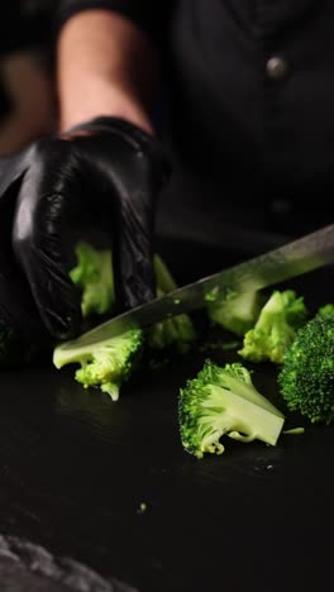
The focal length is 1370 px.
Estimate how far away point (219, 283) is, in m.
0.800
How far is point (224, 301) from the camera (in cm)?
81.5
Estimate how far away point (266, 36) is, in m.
0.983
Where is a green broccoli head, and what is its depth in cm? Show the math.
Position in the image: (224, 410)
Opposite edges: (179, 407), (282, 415)
Size in pixels = sqrt((282 - 179)^2 + (415 - 407)^2) = 103 px
Real size: about 5.5 cm
Depth = focal length * real size / size in pixels = 1370 * 5.5 / 103 = 73.2 cm
